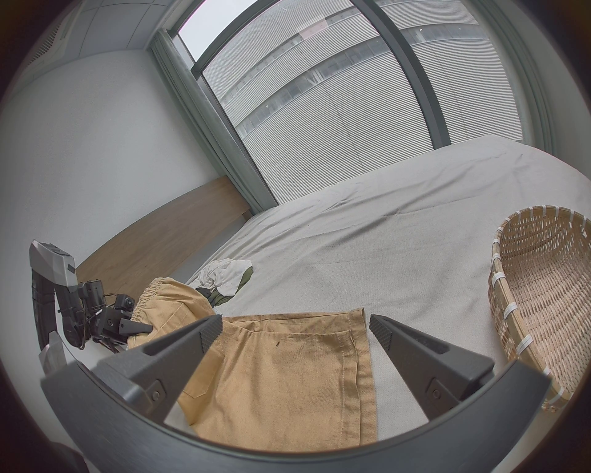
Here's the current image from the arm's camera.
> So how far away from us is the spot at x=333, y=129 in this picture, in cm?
about 97 cm
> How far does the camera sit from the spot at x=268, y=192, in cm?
about 136 cm
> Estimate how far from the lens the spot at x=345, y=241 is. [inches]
about 16 in
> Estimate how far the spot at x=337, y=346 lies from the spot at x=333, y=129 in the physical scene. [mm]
about 1208 mm
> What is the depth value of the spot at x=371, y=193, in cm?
about 59 cm
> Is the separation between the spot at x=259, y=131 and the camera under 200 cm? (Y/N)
Y
